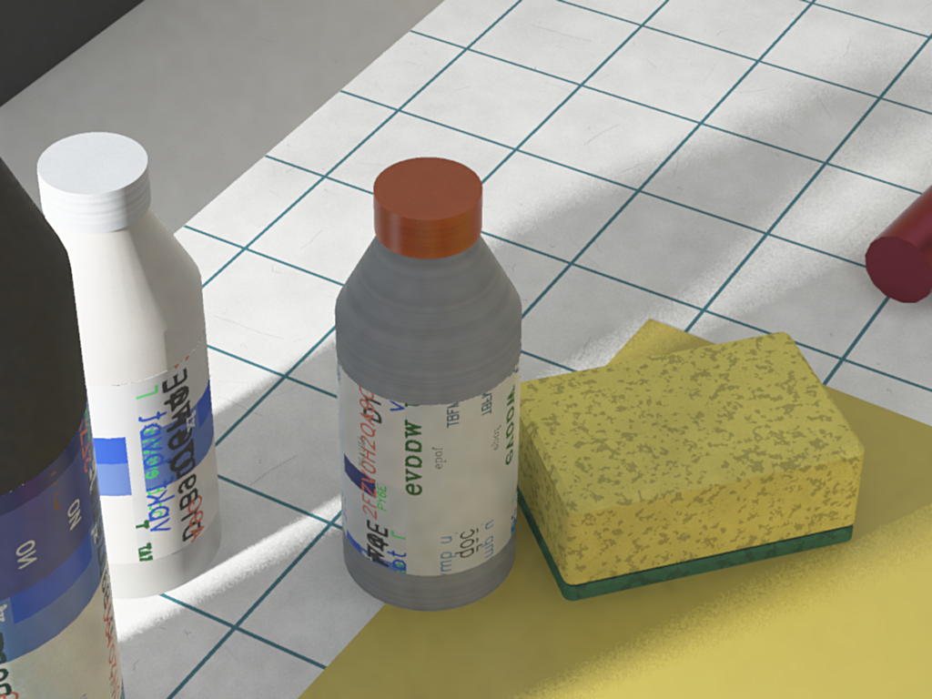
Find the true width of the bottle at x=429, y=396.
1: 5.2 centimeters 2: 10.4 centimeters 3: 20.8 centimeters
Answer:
1: 5.2 centimeters
